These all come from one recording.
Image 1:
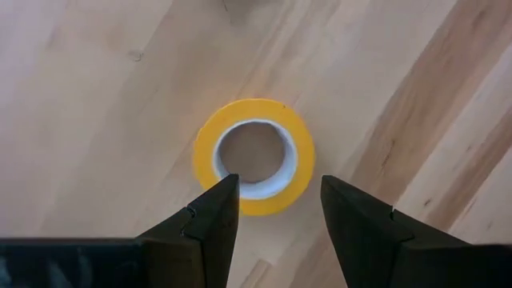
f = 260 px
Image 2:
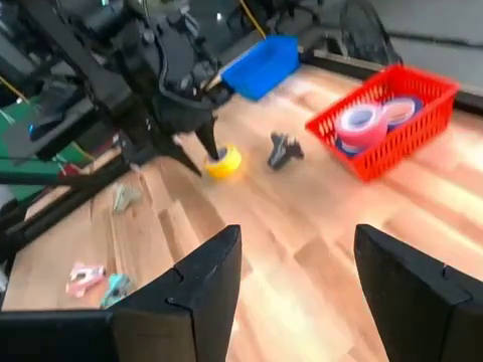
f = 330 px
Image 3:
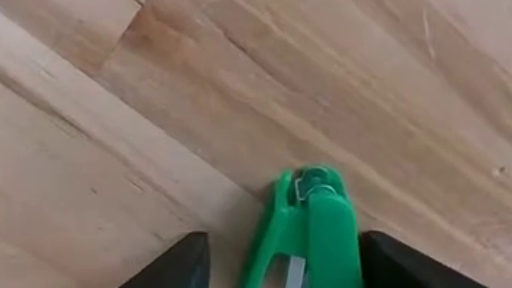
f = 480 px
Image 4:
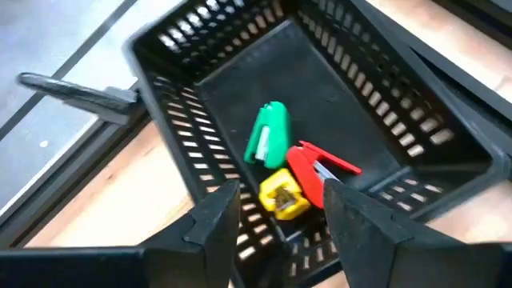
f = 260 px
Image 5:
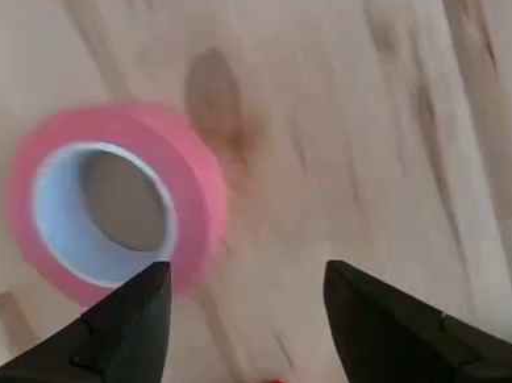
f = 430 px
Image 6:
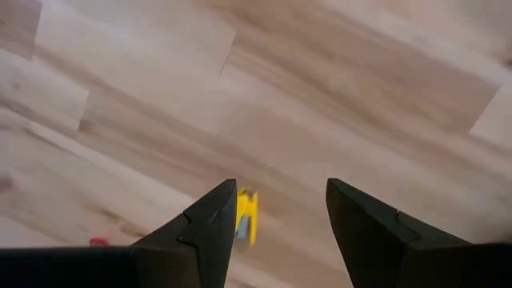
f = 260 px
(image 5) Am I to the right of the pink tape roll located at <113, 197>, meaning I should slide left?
yep
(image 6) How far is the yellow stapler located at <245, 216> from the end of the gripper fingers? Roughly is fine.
I estimate 9 centimetres.
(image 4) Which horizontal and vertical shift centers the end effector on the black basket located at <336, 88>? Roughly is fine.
Adjust 4 centimetres to the right and 3 centimetres up.
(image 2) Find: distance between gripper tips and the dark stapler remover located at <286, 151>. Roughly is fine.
The dark stapler remover located at <286, 151> is 37 centimetres away.
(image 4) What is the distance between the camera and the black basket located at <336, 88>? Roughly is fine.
About 16 centimetres.
